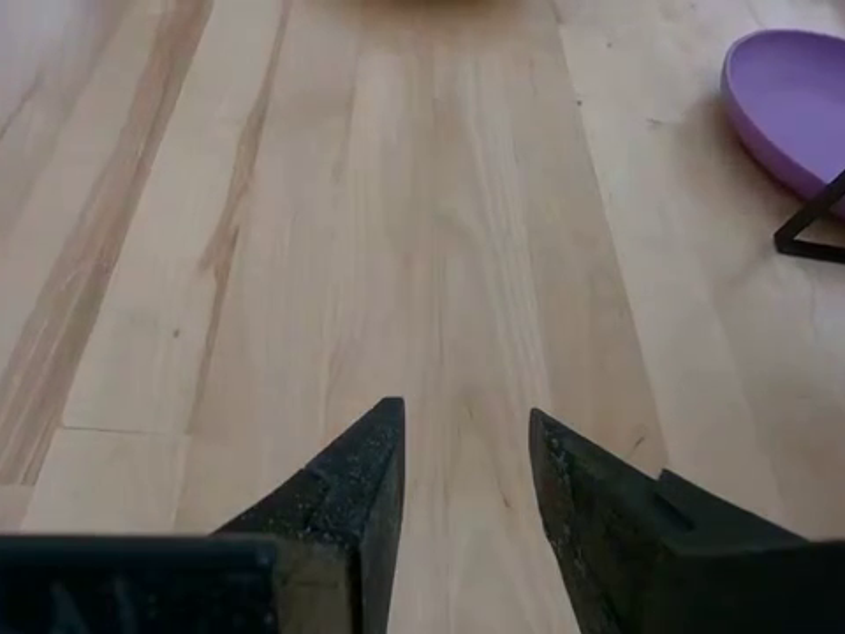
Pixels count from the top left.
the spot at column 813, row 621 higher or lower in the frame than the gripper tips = Lower.
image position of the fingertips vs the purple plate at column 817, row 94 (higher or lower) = Lower.
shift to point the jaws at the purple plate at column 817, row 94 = 0.28 metres to the right and 0.07 metres up.
